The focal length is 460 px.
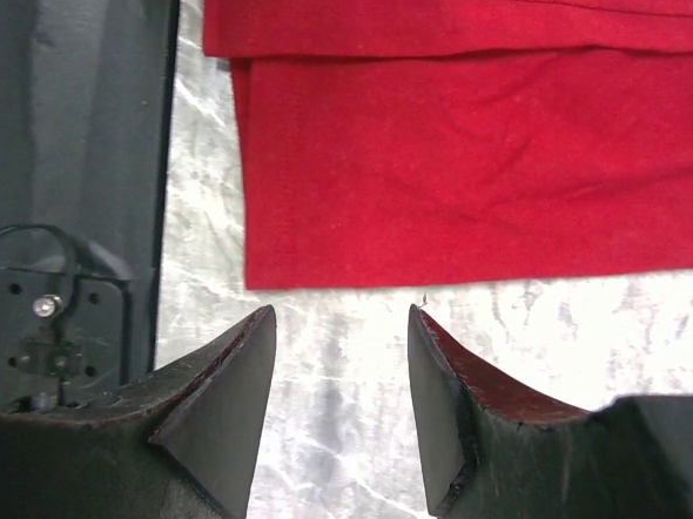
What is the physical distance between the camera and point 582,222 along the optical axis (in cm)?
23.8

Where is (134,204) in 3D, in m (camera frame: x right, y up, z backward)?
(-0.110, 0.028, -0.242)

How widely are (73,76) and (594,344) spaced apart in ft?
1.02

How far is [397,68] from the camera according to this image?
8.94 inches

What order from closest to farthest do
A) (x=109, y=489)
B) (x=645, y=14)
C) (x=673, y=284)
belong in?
(x=109, y=489) < (x=645, y=14) < (x=673, y=284)

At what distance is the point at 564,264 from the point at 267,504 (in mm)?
217

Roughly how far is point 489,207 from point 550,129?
49 millimetres

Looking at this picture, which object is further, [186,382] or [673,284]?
[673,284]

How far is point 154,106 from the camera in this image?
0.23m

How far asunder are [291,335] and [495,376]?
0.18 m

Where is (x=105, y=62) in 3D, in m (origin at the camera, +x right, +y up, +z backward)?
(-0.120, 0.098, -0.231)

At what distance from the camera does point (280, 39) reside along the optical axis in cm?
22.4

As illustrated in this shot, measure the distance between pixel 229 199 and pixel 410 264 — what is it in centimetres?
10.1

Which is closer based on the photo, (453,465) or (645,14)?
(453,465)

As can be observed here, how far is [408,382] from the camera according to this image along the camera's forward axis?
0.26 m

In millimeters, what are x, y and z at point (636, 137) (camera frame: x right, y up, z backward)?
(148, 62, -230)

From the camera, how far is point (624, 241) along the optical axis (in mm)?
239

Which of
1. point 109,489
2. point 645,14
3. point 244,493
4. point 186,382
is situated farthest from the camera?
point 645,14

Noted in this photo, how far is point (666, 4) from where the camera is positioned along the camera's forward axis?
0.22 metres

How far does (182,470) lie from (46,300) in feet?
0.71

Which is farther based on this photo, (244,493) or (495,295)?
(495,295)

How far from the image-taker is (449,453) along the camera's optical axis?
8.0 cm

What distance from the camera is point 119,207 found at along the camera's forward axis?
242mm
